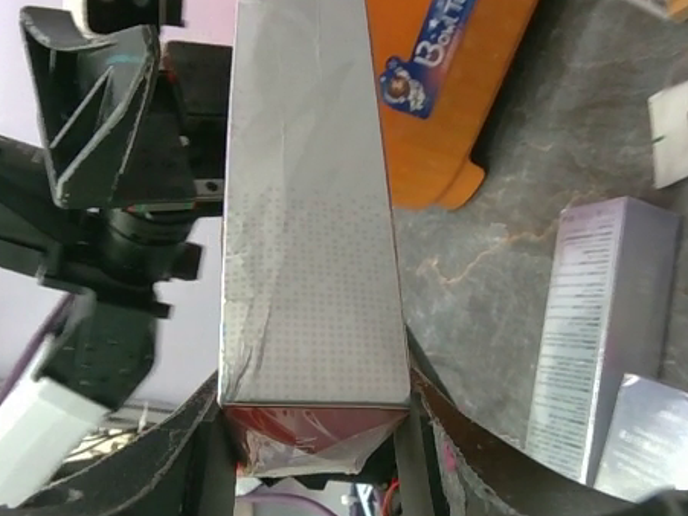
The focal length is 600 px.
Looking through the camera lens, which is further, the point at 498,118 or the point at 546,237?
the point at 498,118

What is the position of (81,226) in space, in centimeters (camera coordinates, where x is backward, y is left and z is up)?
(-33.8, 15.0, 1.8)

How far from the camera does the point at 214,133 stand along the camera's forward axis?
0.999ft

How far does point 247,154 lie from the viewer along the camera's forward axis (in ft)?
0.48

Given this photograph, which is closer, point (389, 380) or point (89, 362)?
point (389, 380)

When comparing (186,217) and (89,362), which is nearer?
(186,217)

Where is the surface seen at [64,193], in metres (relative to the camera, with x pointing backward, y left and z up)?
(-0.233, 0.110, 0.025)

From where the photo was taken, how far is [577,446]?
0.27 meters

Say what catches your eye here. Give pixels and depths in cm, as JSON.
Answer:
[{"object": "blue label", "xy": [441, 22], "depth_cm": 40.1}, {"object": "basket", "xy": [453, 144], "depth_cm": 44.2}]

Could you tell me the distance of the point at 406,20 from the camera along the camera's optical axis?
39.5cm

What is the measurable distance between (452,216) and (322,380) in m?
0.40

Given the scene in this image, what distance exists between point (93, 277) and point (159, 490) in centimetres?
30.5

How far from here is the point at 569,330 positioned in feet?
0.96

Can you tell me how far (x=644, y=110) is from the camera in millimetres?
334

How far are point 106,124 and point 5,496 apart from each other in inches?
12.23

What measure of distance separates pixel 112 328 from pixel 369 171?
25.2cm

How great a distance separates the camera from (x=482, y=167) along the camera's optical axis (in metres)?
0.48

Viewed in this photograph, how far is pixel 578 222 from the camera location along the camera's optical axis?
0.30 meters
